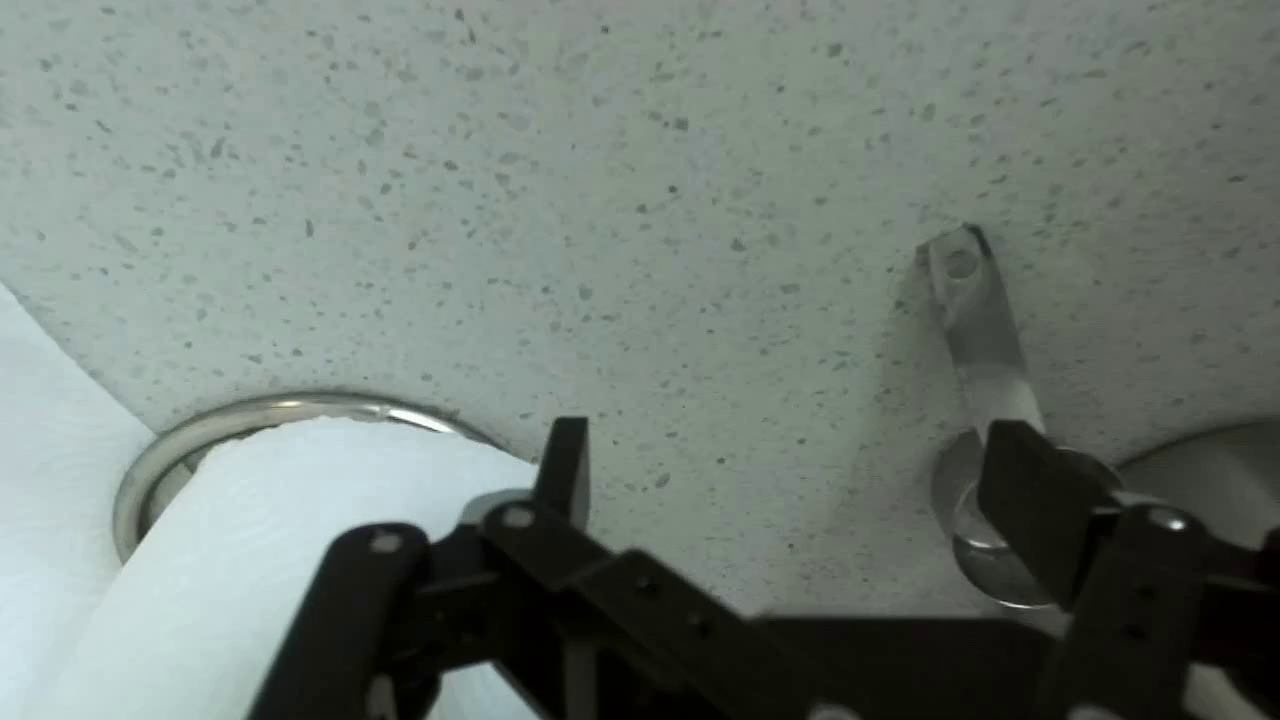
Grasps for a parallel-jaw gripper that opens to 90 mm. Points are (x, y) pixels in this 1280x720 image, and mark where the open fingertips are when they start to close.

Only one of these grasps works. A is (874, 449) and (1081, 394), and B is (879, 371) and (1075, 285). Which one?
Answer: B

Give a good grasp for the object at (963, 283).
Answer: [[901, 345], [1043, 295]]

